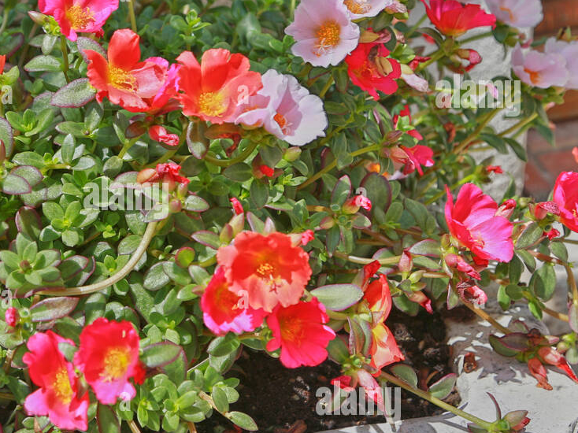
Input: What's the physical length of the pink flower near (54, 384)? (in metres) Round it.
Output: 0.04 m or so.
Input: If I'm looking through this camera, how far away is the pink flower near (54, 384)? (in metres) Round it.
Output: Its depth is about 0.47 m.
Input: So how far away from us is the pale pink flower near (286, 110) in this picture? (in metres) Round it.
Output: It's 0.52 m away.
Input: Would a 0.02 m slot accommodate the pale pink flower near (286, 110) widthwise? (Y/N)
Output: N
